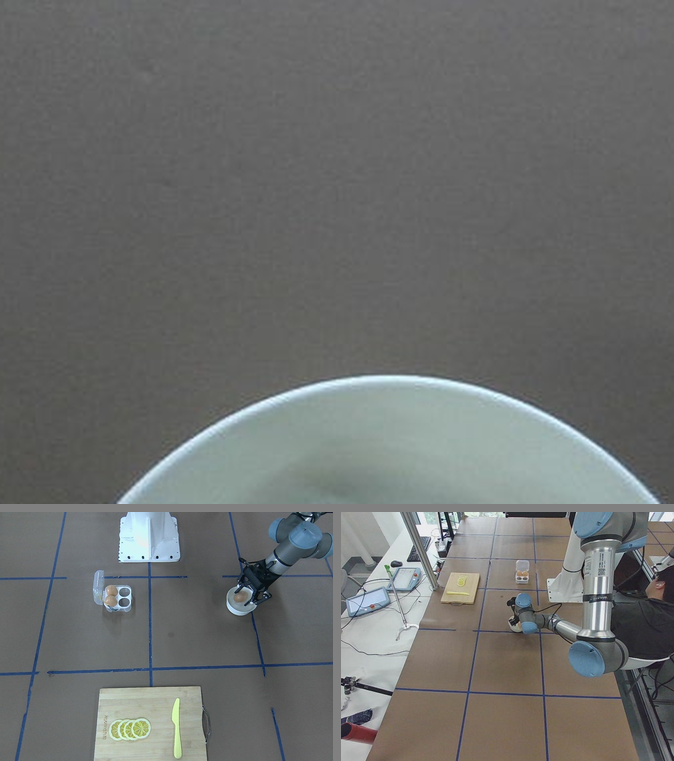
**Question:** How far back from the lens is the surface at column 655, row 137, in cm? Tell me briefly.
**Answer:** 22.3 cm from the camera.

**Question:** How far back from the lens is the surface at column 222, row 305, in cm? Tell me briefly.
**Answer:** 20.4 cm from the camera.

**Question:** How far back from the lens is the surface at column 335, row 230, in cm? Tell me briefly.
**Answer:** 21.0 cm from the camera.

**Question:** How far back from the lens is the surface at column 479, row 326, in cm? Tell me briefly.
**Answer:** 20.7 cm from the camera.

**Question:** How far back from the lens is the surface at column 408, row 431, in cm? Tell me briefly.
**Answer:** 18.7 cm from the camera.

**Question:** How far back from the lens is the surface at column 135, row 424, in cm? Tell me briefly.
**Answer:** 19.7 cm from the camera.

